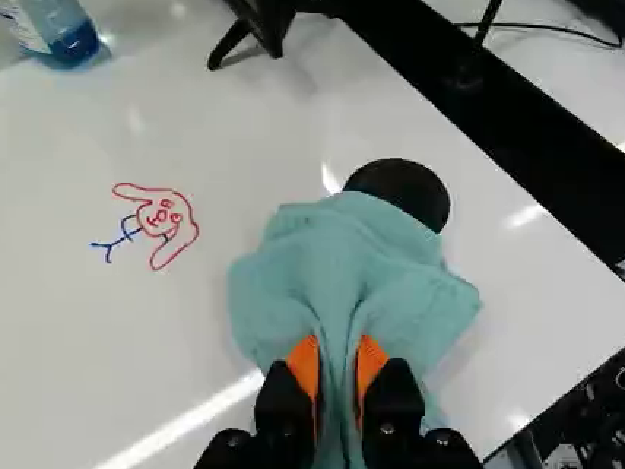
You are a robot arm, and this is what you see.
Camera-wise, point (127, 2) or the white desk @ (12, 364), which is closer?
white desk @ (12, 364)

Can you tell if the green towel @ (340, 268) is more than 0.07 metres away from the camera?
yes

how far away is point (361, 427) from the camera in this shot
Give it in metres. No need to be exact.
0.12

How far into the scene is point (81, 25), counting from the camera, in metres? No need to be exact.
0.40

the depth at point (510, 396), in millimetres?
205

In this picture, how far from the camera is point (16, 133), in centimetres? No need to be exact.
37

